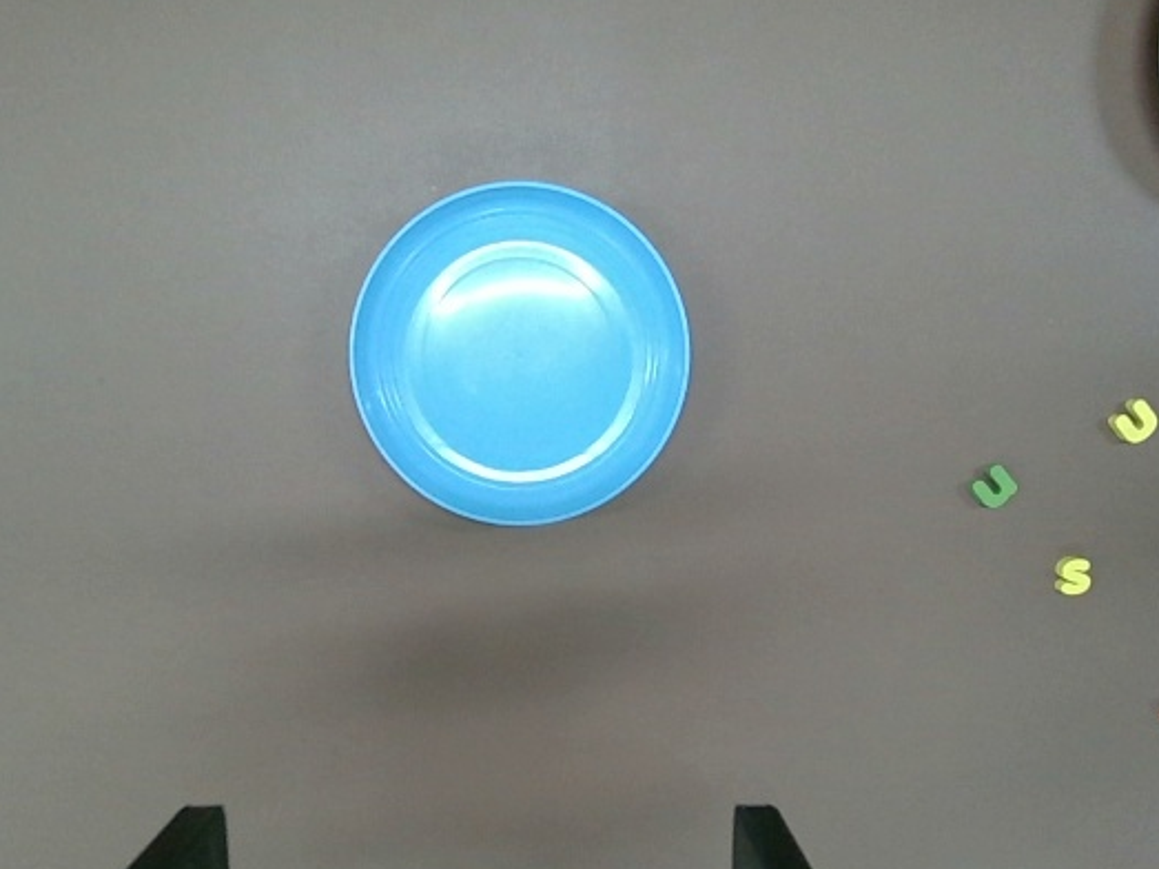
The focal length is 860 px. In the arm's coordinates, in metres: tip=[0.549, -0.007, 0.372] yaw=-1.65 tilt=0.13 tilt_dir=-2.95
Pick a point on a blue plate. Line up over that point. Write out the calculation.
Blue plate: pixel (521, 351)
Where the gripper would land: (497, 471)
Offset right in the image ~ 0.017 m
Offset up in the image ~ 0.072 m
Image right, in the arm's axes = (cos(yaw), sin(yaw)) = (cos(-1.65), sin(-1.65)) = (-0.079, -0.997)
Image up, in the arm's axes = (-sin(yaw), cos(yaw)) = (0.997, -0.079)
Move = offset right * image right + offset up * image up = 0.017 * (-0.079, -0.997) + 0.072 * (0.997, -0.079) = (0.070, -0.023) m
Target = tip + move = (0.549, -0.007) + (0.070, -0.023) = (0.619, -0.030) m
Distance to move = sqrt(0.070**2 + (-0.023)**2) = 0.074 m
Lined up already (within 0.02 m)? 0.074 >= 0.02, so no
